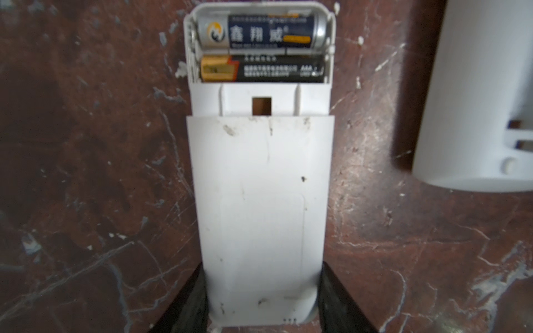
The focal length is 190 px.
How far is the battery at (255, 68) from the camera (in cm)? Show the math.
Real span ~ 4.3 cm
Opposite edges: (200, 68), (324, 69)
Span in the image = sqrt((324 - 200)**2 + (69 - 68)**2) = 124 px
Distance = focal length * real span / span in the image = 190 * 4.3 / 124 = 6.6 cm
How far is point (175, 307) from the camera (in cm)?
6.6
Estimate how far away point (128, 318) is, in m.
0.113
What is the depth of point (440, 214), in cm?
9.0
